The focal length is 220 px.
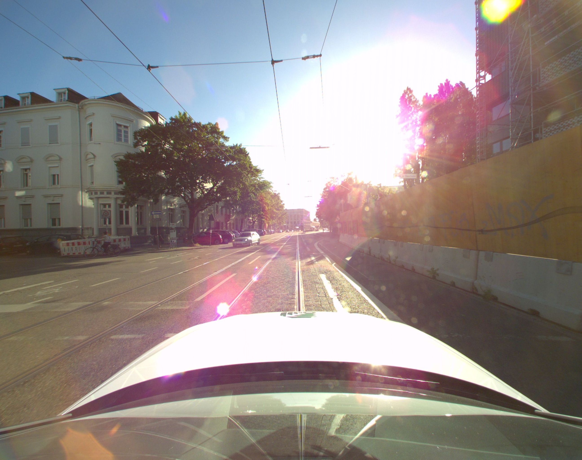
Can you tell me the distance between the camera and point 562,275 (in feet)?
11.4

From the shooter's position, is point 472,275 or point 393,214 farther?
point 393,214

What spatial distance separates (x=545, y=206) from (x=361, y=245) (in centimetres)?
1095

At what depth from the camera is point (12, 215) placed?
20.4 meters

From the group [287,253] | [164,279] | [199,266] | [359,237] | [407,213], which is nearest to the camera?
[164,279]

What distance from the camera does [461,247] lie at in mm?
5683

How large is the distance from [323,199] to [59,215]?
44.6 meters

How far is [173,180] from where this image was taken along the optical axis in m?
16.2

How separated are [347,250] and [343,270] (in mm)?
7511

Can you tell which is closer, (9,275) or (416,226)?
(416,226)

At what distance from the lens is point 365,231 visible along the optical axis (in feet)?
45.9

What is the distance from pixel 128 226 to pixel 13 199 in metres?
11.1

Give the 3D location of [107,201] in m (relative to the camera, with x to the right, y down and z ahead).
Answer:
(-16.90, -2.42, 19.62)

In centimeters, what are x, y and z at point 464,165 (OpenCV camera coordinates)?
(419, -155, 539)

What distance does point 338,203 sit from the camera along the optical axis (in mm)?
44299

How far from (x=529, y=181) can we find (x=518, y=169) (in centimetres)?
30

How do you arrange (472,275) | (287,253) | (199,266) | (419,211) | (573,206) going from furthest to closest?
(287,253), (199,266), (419,211), (472,275), (573,206)

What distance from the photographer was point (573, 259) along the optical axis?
11.0ft

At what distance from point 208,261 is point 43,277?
18.3ft

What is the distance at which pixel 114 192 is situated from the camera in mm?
19570

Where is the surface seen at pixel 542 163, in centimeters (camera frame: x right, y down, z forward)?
(419, -109, 369)

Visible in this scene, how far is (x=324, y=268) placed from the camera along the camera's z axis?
8.22 metres

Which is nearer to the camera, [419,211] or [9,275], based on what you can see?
[419,211]
